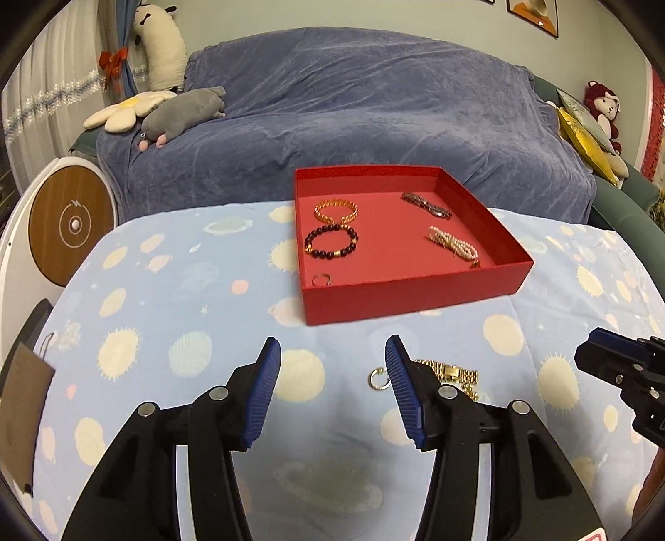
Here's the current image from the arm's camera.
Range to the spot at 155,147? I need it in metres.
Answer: 0.745 m
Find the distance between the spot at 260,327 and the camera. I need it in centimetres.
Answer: 22.3 cm
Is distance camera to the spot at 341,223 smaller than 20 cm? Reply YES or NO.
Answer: NO
